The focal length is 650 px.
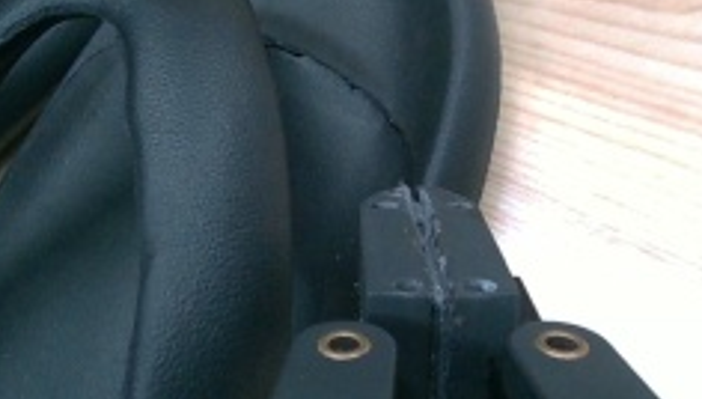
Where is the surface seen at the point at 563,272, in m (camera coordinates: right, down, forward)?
(0.045, 0.015, 0.136)

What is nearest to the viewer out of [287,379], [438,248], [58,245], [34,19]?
[287,379]

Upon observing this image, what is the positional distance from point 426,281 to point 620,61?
0.336ft

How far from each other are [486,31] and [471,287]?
0.076m

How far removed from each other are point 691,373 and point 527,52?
0.278 ft

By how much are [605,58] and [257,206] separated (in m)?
0.104

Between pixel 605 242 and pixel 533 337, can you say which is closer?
pixel 533 337

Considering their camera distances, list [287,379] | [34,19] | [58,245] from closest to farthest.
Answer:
[287,379]
[34,19]
[58,245]

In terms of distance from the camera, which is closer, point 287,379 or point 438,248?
point 287,379

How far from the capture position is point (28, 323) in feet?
0.455

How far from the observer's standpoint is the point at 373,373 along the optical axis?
6.7 centimetres

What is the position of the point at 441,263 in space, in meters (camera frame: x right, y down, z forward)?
(0.012, 0.008, 0.084)

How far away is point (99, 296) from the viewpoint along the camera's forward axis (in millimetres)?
135

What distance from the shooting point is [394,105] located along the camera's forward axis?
131mm

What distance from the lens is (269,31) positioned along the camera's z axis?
0.159 metres

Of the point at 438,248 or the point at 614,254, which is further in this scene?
the point at 614,254

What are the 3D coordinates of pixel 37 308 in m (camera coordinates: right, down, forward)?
(-0.068, 0.023, 0.140)

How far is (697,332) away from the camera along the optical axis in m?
0.124

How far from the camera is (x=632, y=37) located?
158mm

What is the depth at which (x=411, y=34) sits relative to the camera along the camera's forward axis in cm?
14.0

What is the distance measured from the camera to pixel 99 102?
159 mm

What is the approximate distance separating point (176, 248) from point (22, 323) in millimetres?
68
